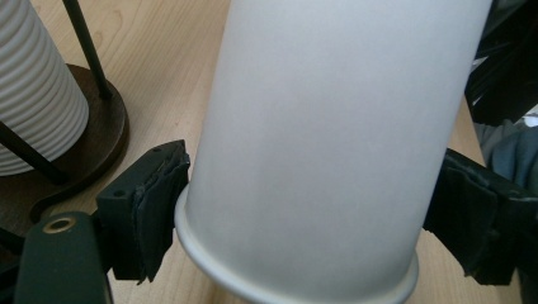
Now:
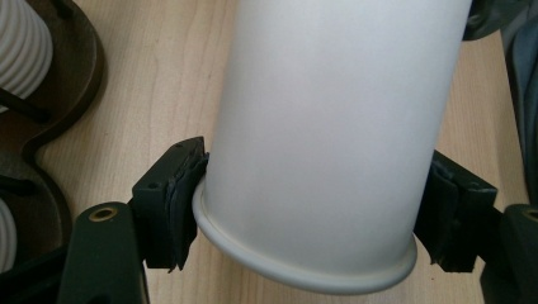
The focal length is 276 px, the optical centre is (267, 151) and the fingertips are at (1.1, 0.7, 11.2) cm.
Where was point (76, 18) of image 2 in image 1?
[114, 100]
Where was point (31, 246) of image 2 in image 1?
out of view
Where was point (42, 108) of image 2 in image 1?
[63, 171]
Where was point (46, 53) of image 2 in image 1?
[81, 125]
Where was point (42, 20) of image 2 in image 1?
[85, 99]
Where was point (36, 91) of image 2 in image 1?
[62, 156]
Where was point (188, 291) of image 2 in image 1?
out of view
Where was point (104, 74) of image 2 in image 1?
[125, 147]
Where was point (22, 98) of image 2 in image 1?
[48, 160]
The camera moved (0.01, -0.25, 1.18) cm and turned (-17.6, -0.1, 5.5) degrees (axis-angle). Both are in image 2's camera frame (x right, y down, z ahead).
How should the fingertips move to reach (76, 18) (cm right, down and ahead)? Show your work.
Match in image 1: (114, 100)
Lens distortion: small
Corrected for the turn = (114, 100) rotated by (17.6, 0.1, -5.5) degrees = (90, 22)
Parallax in x = 90 - 76 = 14 px
Pixels from centre = 90 - 267 = -177 px
Depth = (focal length · move right - pixels from centre · move ahead) / parallax = (276 · 0.01 - (-177) · 1.18) / 14 = (2.76 - (-208.86)) / 14 = 211.62 / 14 = 15.1 cm
Right of the camera ≈ -10.6 cm
Down from the camera ≈ -7.4 cm
From the fingertips = (right, down, depth) - fingertips = (-10.6, -7.4, 15.1) - (1.1, 0.7, 11.2) = (-11.7, -8.1, 3.9) cm
Would the fingertips close on that exact spot? no
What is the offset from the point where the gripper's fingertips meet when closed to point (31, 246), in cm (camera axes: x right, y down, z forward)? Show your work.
Match in image 1: out of view, so can't triangulate
Depth by eye ≈ 12.7 cm
Right of the camera = (x - centre x) · depth / focal length = (31 - 267) · 12.7 / 276 = -10.9 cm
Down from the camera = (y - centre y) · depth / focal length = (246 - 151) · 12.7 / 276 = 4.4 cm
From the fingertips = (right, down, depth) - fingertips = (-10.9, 4.4, 12.7) - (1.1, 0.7, 11.2) = (-12.0, 3.7, 1.5) cm
Would the fingertips close on that exact spot? no
